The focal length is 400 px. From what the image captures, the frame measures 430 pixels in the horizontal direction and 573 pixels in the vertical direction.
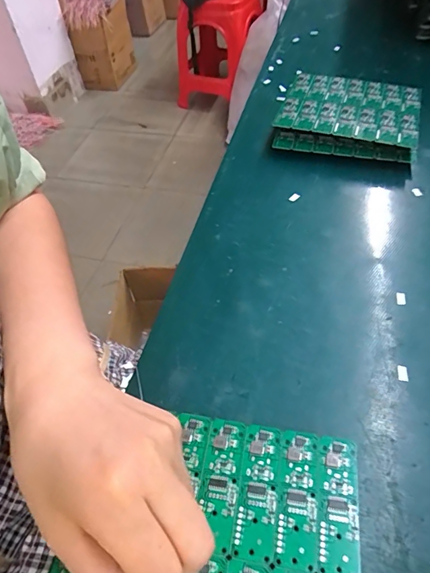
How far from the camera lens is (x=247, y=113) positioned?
0.493 m

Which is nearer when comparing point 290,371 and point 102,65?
point 290,371

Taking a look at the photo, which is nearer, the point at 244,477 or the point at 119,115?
the point at 244,477

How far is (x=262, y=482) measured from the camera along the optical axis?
227 mm

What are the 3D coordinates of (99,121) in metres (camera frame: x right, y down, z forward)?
(-0.537, -0.769, 1.885)

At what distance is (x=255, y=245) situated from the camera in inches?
14.15

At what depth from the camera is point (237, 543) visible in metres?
0.210

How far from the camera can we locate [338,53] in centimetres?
59.7

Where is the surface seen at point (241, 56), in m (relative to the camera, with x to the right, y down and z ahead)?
(0.106, -0.900, 1.567)

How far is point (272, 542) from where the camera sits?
8.22 inches

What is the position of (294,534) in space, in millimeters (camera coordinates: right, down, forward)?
(41, 129, 211)

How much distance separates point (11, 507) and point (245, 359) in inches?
7.65

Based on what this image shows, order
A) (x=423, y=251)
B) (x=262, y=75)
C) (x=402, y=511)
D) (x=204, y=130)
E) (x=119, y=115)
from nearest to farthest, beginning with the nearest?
(x=402, y=511), (x=423, y=251), (x=262, y=75), (x=204, y=130), (x=119, y=115)

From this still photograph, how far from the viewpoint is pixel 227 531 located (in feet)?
0.698

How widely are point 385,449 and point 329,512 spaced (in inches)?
2.22

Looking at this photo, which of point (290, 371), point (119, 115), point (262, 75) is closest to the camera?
point (290, 371)

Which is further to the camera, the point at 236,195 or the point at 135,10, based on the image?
the point at 135,10

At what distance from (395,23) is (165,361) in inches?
27.42

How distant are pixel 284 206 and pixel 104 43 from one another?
70.54 inches

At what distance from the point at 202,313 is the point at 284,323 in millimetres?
64

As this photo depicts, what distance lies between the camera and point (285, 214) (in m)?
0.385

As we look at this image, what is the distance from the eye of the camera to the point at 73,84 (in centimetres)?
188.2

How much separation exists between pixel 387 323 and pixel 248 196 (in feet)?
0.597
